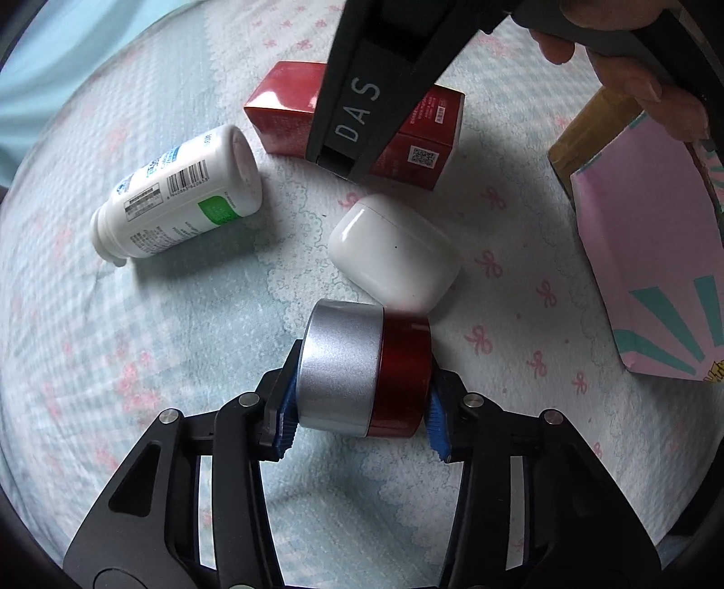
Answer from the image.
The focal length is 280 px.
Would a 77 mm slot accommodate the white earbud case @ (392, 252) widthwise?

yes

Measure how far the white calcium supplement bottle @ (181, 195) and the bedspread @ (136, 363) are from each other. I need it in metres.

Around 0.112 m.

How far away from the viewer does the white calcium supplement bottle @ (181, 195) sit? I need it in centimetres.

Estimated at 10.7 cm.

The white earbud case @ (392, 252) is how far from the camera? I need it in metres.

Depth: 0.122 m.

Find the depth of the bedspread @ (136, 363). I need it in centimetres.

13.0 cm from the camera.

